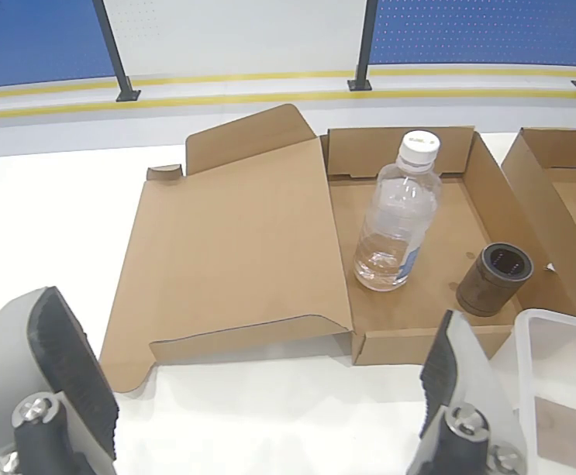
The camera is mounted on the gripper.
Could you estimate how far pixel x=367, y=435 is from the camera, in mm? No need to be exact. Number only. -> 335
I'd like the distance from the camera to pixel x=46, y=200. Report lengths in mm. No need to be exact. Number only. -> 548
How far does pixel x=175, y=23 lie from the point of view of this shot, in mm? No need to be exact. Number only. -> 2226
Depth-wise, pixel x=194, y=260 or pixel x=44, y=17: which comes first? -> pixel x=194, y=260
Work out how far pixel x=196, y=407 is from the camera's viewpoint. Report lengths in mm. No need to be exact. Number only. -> 345
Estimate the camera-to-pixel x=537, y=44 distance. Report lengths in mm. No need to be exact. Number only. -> 2417
